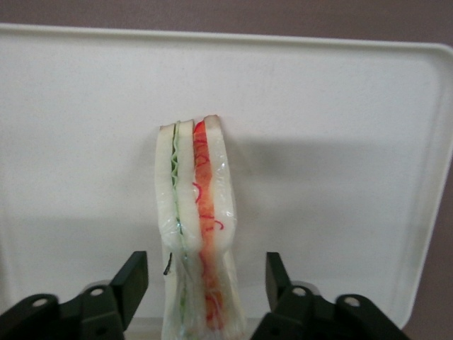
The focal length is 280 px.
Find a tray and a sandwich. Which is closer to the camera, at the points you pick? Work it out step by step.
Tray: pixel (340, 141), depth: about 21.5 cm
Sandwich: pixel (195, 212), depth: about 15.7 cm
Compare the depths: 15.7 < 21.5
Closer: sandwich
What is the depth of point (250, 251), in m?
0.240
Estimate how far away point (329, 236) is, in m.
0.238
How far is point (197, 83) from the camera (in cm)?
20.1
